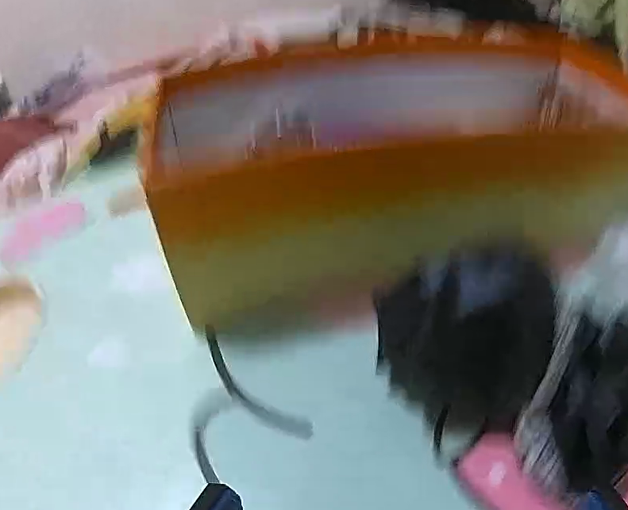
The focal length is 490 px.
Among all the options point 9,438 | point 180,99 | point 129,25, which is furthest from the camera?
point 129,25

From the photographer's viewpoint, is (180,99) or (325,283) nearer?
(325,283)

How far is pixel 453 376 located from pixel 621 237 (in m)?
0.10

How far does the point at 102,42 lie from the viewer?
120.8 centimetres

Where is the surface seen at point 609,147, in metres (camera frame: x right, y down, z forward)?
(0.111, -0.048, 0.164)

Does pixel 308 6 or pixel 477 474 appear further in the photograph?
pixel 308 6

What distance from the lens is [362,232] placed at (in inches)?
6.65

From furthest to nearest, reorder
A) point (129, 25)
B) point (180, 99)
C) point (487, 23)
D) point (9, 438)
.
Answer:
point (129, 25) > point (487, 23) > point (180, 99) > point (9, 438)

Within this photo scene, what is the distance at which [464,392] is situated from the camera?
12.5 centimetres

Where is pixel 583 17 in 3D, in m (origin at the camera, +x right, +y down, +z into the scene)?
(0.617, -0.638, 0.987)

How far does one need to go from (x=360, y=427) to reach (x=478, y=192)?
0.297 feet

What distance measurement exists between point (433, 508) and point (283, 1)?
4.597ft

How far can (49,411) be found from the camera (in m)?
0.17

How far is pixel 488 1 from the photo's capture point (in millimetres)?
1043

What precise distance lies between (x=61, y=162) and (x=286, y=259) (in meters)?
0.73

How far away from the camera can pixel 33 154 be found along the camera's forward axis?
0.74 metres

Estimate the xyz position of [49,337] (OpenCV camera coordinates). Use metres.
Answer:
(-0.122, 0.030, 0.198)

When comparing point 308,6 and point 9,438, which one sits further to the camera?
point 308,6

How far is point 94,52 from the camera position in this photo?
1.22m

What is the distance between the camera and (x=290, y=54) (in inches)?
9.33

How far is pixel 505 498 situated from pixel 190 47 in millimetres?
1417

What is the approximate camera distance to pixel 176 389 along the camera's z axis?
0.551 ft

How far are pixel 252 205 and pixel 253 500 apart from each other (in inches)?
3.59
